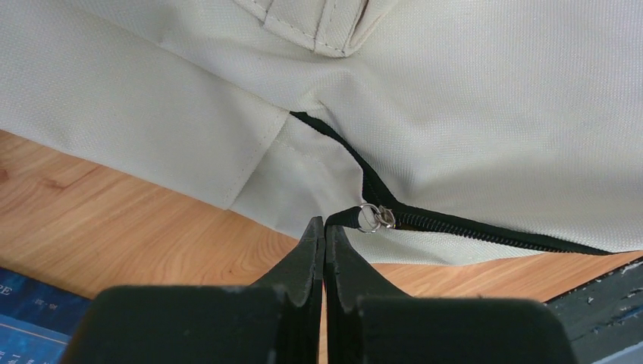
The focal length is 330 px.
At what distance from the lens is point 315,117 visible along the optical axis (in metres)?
0.138

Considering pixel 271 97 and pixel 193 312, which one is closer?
pixel 193 312

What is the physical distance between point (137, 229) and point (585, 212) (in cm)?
22.4

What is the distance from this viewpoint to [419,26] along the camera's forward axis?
0.130 meters

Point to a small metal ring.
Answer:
[366,217]

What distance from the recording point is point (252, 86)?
0.126m

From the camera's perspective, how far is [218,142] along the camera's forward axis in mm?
137

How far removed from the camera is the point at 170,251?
178mm

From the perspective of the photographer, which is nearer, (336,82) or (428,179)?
(336,82)

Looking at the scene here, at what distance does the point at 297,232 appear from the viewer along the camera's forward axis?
16.2cm

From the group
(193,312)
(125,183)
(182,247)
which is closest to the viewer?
(193,312)

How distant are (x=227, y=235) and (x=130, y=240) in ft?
0.163

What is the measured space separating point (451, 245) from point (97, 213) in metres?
0.174

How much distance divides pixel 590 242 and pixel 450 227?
0.233 feet

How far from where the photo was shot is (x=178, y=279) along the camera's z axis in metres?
0.188

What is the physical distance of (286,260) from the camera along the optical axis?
0.094 metres

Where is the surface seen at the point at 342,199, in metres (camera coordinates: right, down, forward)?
(0.007, 0.007, 0.150)

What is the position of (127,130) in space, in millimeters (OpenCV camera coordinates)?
(-80, -22, 130)
